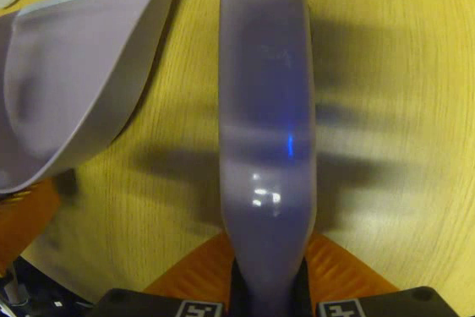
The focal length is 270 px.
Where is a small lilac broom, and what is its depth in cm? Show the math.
Location: (265, 94)
Opposite edges: (220, 187), (316, 185)
Apparent span = √((316 - 220)² + (187 - 185)²) = 96 px
Actual span ≈ 3.3 cm
Depth = focal length × actual span / apparent span = 270 × 3.3 / 96 = 9.3 cm
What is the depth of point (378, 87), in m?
0.125
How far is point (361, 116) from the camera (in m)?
0.128
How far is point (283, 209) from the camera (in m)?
0.085
